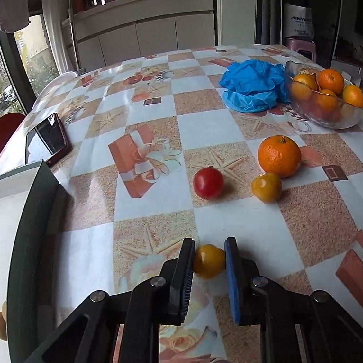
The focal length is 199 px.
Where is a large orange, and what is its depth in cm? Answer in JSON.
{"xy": [279, 156], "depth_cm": 14.3}
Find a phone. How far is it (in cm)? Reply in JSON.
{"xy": [47, 140], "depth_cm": 20.9}
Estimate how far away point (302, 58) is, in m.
0.39
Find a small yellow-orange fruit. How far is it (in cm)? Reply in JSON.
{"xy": [208, 261], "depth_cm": 10.4}
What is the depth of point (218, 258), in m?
0.11
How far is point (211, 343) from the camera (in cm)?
9.2
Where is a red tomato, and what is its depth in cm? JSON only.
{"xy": [208, 183], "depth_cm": 13.9}
